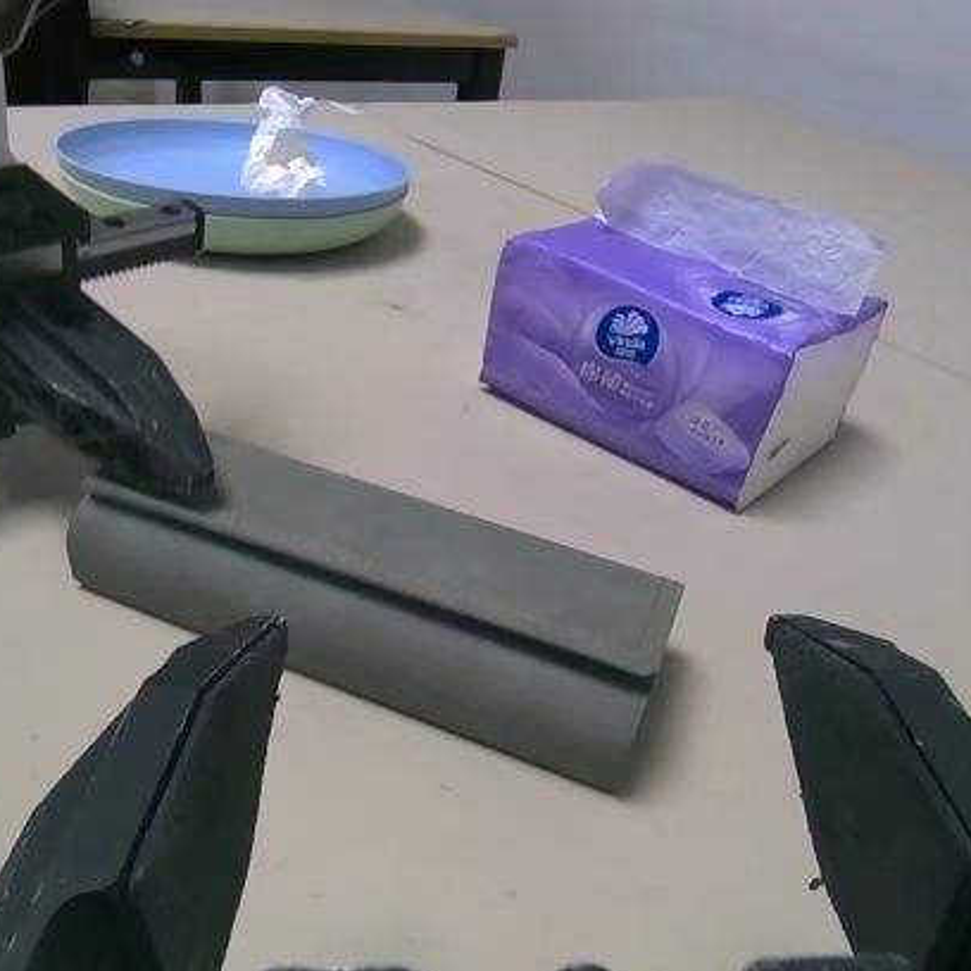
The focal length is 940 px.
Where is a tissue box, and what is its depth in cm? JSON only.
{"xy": [712, 379], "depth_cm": 31.7}
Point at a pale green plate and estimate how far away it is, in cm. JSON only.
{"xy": [232, 236], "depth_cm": 45.7}
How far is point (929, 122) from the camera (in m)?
1.277
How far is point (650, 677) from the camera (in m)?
0.216
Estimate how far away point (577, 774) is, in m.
0.218
